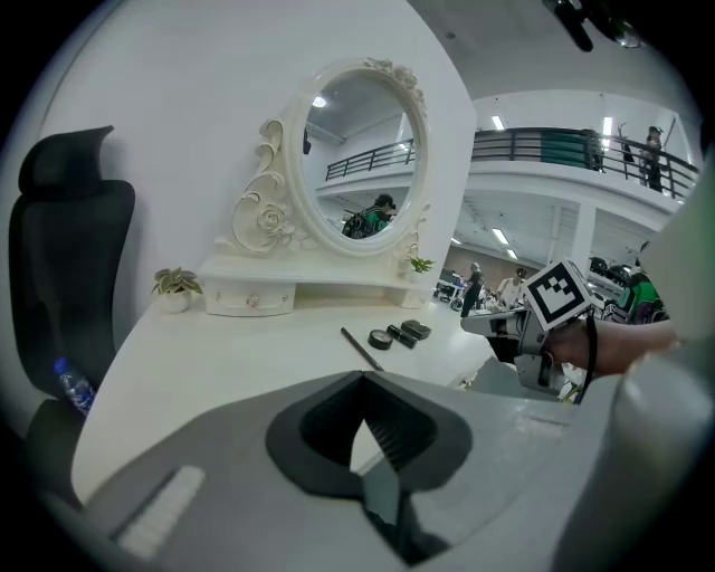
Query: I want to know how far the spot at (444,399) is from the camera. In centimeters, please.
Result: approximately 6.7cm
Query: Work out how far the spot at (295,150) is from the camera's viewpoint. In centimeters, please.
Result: approximately 30.5cm
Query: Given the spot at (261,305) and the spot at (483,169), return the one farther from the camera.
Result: the spot at (483,169)
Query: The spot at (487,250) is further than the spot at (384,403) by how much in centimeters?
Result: approximately 404.0cm
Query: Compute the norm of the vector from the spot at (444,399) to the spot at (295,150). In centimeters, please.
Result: approximately 47.4cm
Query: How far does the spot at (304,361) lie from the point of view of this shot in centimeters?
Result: approximately 23.8cm
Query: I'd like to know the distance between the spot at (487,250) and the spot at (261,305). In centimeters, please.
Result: approximately 556.3cm
